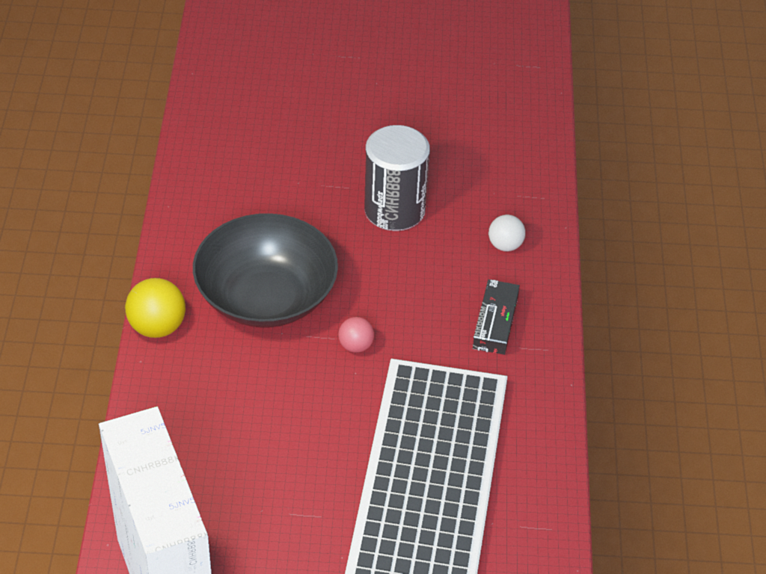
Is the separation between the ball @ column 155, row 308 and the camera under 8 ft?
Yes.
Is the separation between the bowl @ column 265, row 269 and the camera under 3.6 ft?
No.
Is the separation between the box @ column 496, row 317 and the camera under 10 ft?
Yes.
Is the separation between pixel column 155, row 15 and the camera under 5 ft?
No.
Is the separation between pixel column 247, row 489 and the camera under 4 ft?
No.
